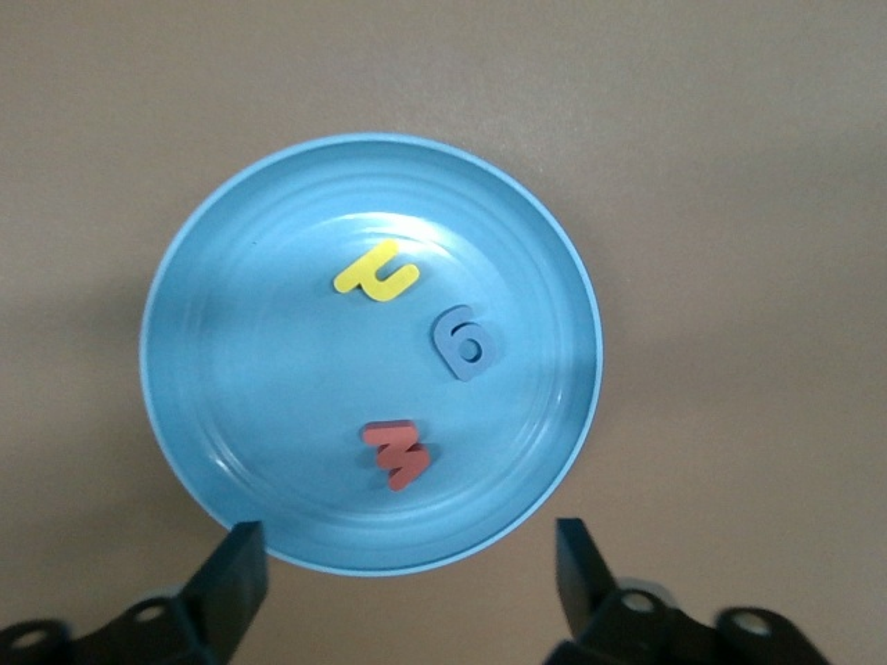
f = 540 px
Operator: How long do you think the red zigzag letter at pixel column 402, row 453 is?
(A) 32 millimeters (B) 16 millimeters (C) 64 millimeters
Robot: (A) 32 millimeters
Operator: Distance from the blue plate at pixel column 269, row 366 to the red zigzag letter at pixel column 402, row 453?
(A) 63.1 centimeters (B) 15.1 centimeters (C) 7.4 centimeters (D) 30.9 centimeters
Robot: (C) 7.4 centimeters
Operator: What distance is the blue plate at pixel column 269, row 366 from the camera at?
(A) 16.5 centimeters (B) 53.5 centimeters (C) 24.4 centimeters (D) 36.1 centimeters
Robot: (C) 24.4 centimeters
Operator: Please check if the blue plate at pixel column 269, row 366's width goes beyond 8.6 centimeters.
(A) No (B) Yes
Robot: (B) Yes
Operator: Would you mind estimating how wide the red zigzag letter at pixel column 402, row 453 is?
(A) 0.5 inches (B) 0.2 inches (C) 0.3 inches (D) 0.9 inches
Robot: (D) 0.9 inches
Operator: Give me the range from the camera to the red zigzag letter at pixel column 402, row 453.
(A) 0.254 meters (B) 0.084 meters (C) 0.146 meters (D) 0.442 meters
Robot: (A) 0.254 meters
